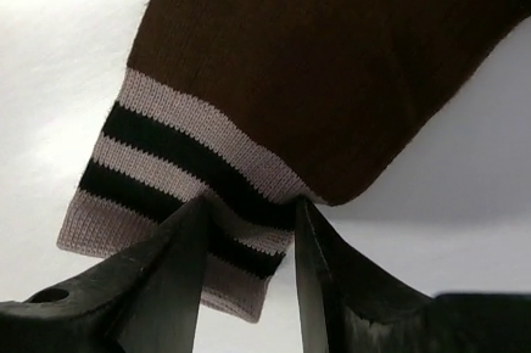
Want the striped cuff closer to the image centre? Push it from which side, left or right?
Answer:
left
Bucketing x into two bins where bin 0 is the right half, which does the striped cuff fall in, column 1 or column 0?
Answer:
column 1
